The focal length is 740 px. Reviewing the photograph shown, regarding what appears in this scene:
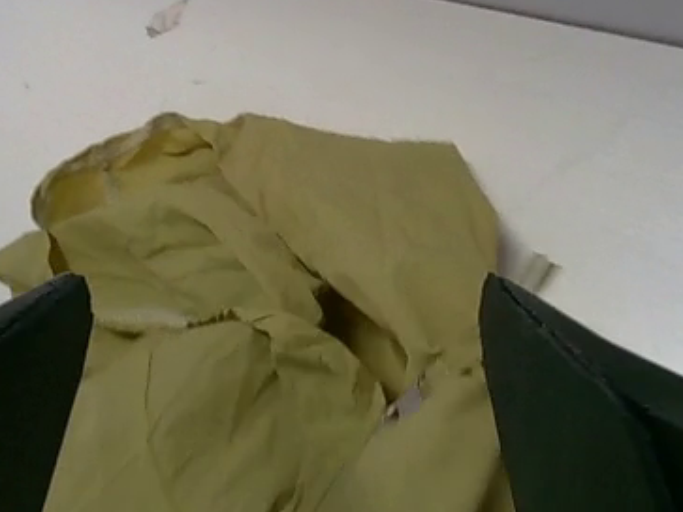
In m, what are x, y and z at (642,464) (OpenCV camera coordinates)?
(0.032, 0.022, 0.081)

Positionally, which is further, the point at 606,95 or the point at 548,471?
the point at 606,95

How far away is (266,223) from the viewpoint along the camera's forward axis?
285mm

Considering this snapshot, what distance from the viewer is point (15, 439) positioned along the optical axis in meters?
0.114

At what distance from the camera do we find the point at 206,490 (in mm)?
258

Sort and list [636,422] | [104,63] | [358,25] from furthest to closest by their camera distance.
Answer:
[104,63], [358,25], [636,422]

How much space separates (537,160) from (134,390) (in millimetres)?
178

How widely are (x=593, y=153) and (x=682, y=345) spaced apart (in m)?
0.079

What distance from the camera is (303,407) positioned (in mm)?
264

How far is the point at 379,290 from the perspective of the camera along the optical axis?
0.829 feet

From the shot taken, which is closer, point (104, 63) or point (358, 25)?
point (358, 25)

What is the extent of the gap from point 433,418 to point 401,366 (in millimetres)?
30

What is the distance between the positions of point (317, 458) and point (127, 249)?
4.92 inches

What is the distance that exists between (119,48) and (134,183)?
15.5cm

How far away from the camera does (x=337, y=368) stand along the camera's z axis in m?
0.263

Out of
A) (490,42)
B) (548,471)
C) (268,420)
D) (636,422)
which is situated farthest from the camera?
(490,42)

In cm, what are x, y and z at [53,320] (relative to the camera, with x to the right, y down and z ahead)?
(-5.1, 1.1, 12.9)

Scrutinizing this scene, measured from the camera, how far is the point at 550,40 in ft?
1.009

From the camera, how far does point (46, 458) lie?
12.7 centimetres

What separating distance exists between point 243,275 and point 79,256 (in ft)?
0.302

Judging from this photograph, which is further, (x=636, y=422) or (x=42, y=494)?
(x=42, y=494)

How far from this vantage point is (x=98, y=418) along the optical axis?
0.283 m

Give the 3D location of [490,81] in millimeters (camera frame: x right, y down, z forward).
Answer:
(63, -75, 314)
